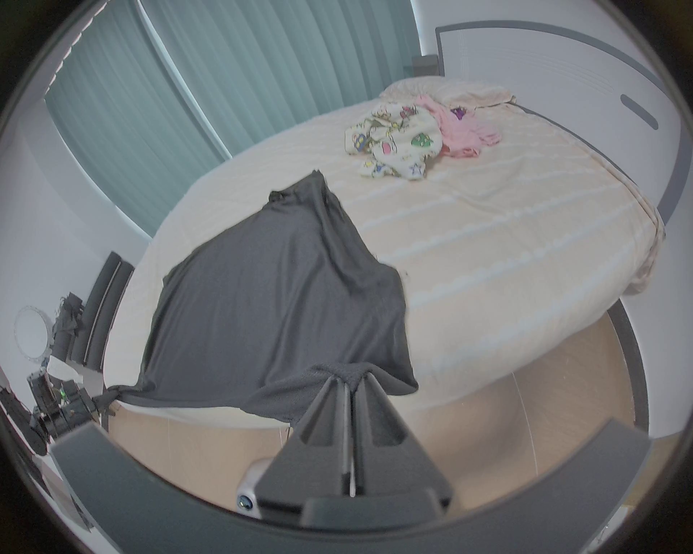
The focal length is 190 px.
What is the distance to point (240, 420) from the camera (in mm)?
194

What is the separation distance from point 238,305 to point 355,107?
1.250 metres

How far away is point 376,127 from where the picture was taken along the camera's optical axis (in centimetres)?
38.6

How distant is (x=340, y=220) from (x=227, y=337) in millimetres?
273

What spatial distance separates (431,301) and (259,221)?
39.5cm

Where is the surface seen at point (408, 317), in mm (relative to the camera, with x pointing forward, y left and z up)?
(211, -72, -48)

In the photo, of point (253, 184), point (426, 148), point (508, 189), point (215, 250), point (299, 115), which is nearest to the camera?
point (508, 189)

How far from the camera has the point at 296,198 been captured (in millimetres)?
394

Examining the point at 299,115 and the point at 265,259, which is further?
the point at 299,115

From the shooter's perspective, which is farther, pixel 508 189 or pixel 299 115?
pixel 299 115

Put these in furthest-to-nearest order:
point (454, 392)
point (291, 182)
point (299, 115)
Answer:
1. point (299, 115)
2. point (291, 182)
3. point (454, 392)

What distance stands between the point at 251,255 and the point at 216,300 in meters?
0.112

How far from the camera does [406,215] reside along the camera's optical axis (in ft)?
0.971

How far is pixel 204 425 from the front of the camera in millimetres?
202

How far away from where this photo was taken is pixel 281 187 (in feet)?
1.579

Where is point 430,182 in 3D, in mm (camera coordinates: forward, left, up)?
(316, -160, 181)

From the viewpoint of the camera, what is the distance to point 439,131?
0.329m

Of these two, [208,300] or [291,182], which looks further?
[291,182]

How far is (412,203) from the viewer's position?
0.306 metres

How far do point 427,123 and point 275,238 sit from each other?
419mm

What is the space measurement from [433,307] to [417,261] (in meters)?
0.070

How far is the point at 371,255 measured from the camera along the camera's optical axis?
0.895 ft

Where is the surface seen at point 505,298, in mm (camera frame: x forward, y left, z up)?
(184, -193, -26)
